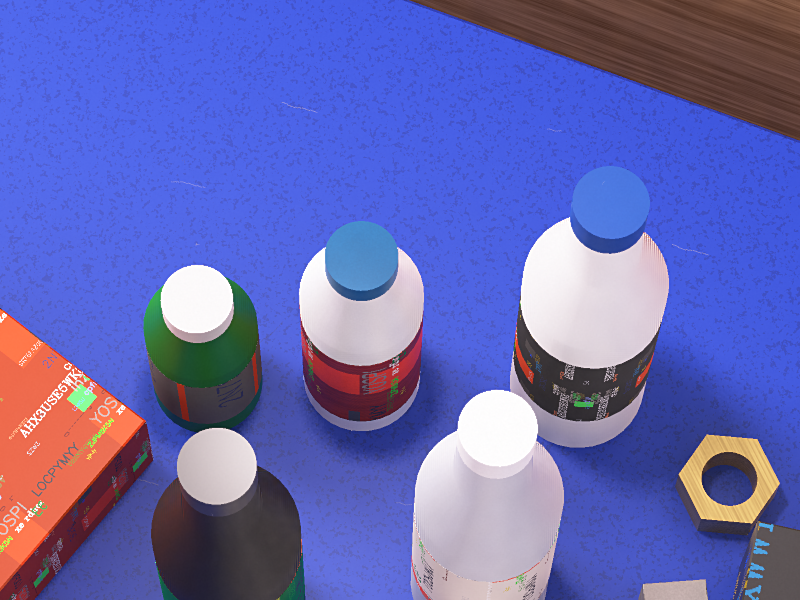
Q: 0.02 meters of clearance, enough for the nut? (yes/no)
A: no
Q: Looking at this photo, what's the depth of the bottle at (487, 507), in m? Digits only.
A: 1.38
Q: Straight-line distance, the nut at (736, 457) to the bottle at (487, 507), in m? Digits only.
A: 0.21
